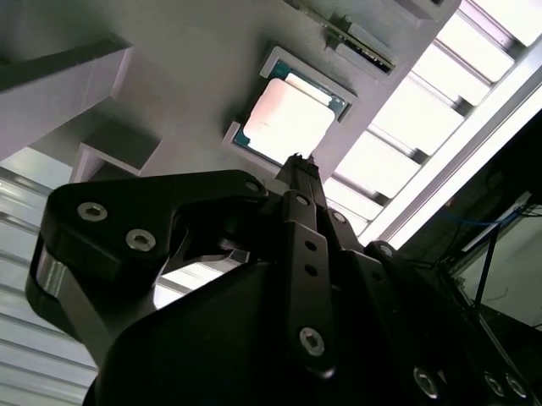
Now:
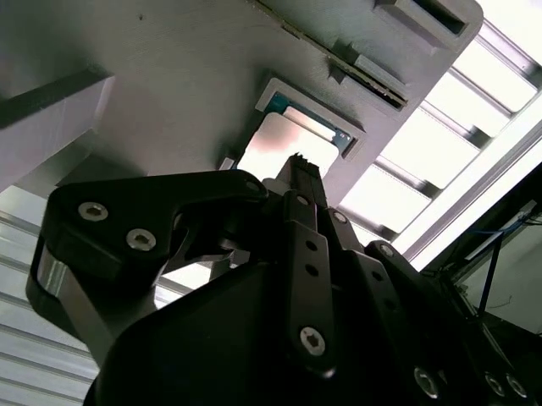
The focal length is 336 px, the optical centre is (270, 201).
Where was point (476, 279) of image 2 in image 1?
[473, 272]
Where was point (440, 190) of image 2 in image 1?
[429, 157]
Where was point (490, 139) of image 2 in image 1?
[473, 107]
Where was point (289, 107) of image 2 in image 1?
[290, 74]
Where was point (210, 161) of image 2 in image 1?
[218, 125]
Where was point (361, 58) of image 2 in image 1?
[354, 26]
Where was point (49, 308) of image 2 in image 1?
on the gripper
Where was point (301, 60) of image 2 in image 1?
[301, 31]
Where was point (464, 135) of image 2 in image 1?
[450, 105]
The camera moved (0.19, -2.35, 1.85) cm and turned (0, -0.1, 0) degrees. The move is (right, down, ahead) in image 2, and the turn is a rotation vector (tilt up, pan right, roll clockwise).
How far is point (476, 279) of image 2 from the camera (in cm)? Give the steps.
Same point in image 1: (473, 272)
Lens distortion: small
Without the rotation = (473, 272) rotated by (0, 0.1, 0) degrees = (474, 272)
Shift in y = 272 − 279 = -7 px, too small to triangulate
Estimated depth ≈ 117.7 cm
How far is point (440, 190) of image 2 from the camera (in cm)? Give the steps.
Same point in image 1: (429, 157)
Lens distortion: small
Without the rotation = (429, 157) rotated by (0, 0.1, 0) degrees = (430, 157)
Shift in y = 157 − 190 = -33 px
Pixels from centre = 157 − 201 = -44 px
Depth = (focal length × move down − pixels from centre × move ahead) / shift = (336 × (-2.35) − (-44) × 1.85) / (-33) = (-789.6 − (-81.4)) / (-33) = -708.2 / (-33) = 21.5 cm
